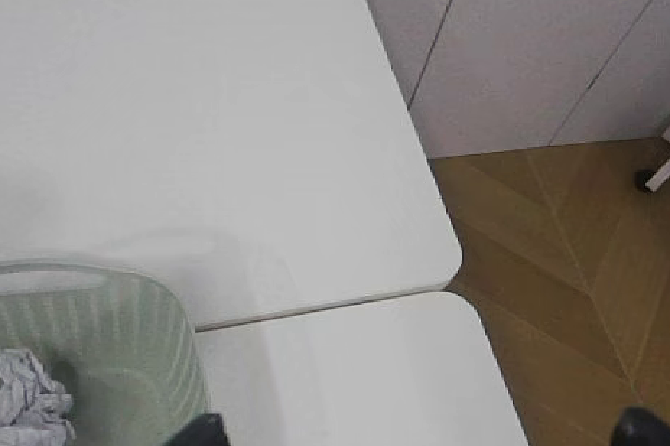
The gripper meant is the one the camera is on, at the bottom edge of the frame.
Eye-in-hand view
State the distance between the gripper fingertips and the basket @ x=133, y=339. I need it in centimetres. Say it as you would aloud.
Thirty-four centimetres
